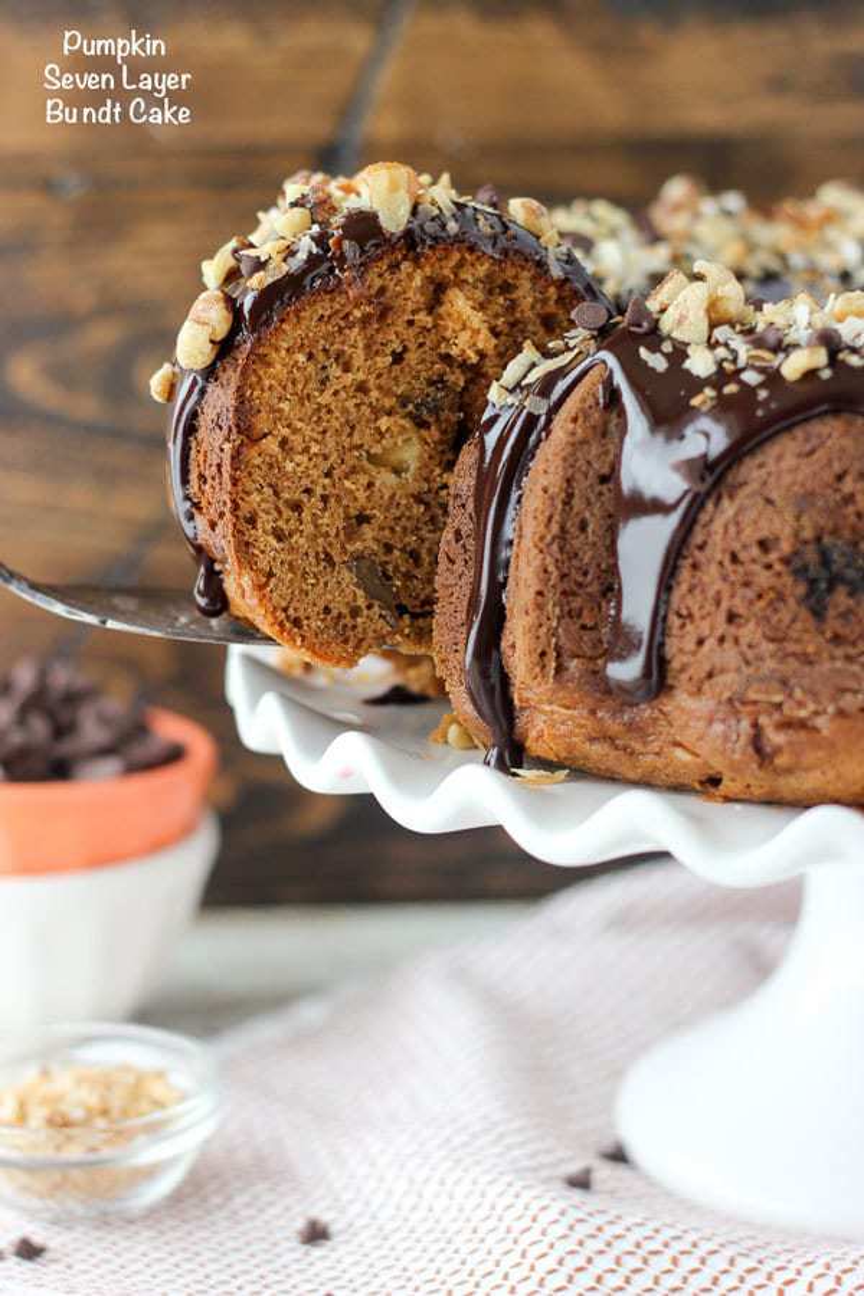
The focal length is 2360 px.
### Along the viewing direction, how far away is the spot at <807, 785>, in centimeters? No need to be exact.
Close to 39 centimeters.

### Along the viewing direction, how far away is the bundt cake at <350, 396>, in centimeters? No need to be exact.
Close to 43 centimeters.

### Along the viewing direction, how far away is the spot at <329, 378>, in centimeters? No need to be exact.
Close to 43 centimeters.

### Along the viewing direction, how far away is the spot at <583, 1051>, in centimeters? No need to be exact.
Close to 56 centimeters.

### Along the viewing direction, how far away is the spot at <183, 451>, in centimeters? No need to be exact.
Close to 43 centimeters.

